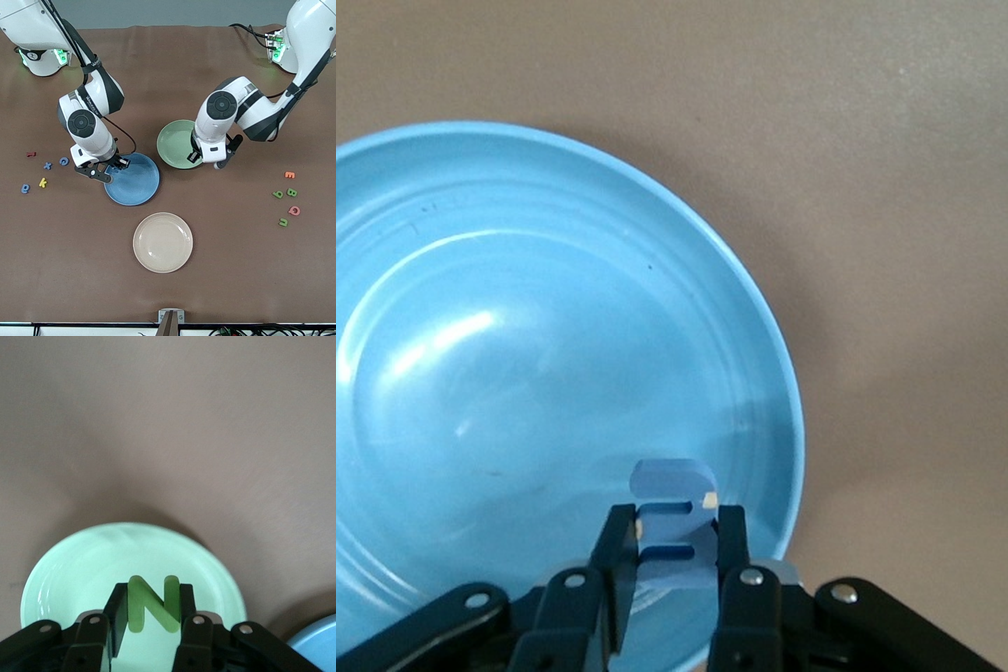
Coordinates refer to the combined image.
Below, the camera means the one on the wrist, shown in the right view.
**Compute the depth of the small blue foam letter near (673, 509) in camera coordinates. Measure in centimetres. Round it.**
15

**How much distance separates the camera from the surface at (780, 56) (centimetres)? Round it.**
17

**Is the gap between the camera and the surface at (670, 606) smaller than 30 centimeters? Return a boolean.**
True

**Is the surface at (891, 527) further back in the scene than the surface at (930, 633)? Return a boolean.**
True

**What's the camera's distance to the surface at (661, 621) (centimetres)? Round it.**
19

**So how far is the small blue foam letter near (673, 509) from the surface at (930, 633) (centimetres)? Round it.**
7

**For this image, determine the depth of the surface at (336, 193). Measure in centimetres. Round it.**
17

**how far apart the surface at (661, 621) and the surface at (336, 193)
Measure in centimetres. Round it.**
18

